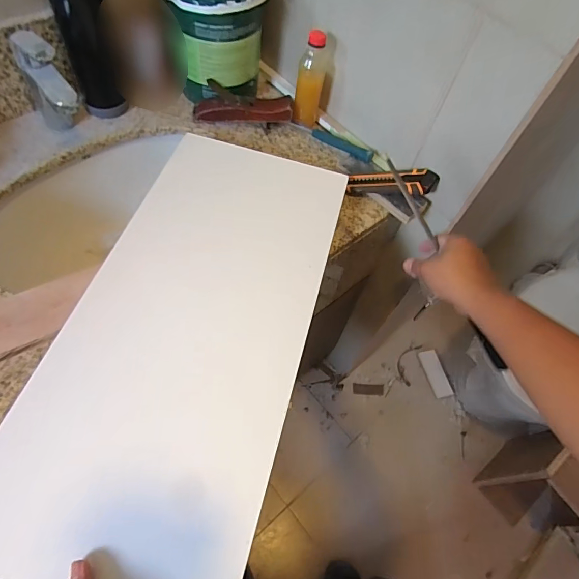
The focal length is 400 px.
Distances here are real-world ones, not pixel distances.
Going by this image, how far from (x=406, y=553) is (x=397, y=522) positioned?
0.276 ft

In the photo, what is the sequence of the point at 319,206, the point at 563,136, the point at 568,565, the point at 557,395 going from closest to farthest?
the point at 557,395, the point at 319,206, the point at 568,565, the point at 563,136

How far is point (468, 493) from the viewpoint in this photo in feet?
4.317

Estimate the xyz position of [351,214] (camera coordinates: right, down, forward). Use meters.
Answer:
(0.112, -0.135, 0.723)

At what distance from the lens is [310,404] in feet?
4.764

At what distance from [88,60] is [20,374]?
0.538 metres

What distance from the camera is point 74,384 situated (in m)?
0.492

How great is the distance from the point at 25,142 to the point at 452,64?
74.1cm

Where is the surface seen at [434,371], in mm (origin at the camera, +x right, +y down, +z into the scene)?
(559, 316, 1530)

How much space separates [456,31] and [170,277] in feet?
1.782

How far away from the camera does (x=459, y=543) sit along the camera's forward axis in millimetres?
1253

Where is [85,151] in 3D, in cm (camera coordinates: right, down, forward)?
(-38.2, -25.8, 74.4)

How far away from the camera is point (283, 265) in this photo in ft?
2.016

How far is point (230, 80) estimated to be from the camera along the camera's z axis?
792mm

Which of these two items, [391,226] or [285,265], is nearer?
[285,265]

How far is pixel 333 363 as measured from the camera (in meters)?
1.518

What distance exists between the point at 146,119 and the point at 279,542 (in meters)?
1.234

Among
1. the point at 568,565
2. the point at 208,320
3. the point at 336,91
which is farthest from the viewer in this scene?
the point at 568,565

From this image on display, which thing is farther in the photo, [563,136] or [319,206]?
[563,136]

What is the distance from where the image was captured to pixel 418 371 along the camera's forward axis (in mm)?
1538

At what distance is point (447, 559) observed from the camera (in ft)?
4.038

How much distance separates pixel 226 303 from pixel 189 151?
1.019 ft

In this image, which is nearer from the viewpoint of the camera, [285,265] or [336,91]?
[285,265]
